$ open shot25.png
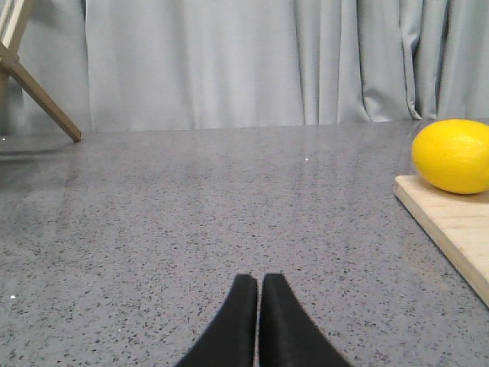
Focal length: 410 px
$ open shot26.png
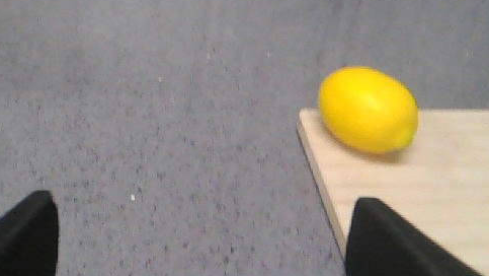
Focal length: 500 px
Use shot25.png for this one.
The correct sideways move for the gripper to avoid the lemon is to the left.
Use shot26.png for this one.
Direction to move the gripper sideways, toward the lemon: right.
